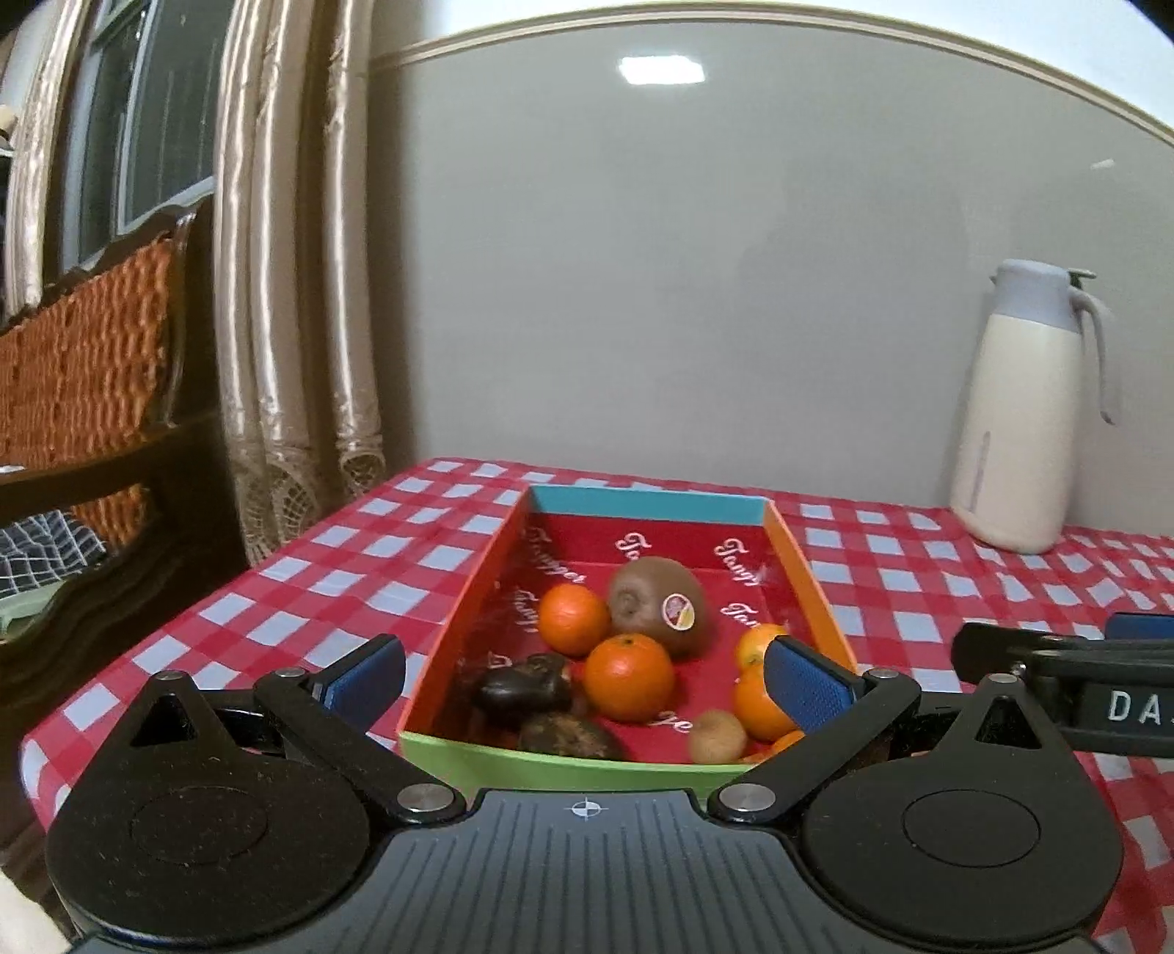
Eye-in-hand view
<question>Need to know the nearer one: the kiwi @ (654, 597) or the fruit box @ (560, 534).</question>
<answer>Looks like the kiwi.</answer>
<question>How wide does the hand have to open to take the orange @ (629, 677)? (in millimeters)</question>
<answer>Approximately 41 mm.</answer>
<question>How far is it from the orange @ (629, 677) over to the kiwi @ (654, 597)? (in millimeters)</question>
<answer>I get 48 mm.</answer>
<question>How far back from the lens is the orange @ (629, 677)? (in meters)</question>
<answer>0.227 m or so.</answer>
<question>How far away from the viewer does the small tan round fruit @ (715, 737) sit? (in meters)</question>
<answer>Roughly 0.205 m.</answer>
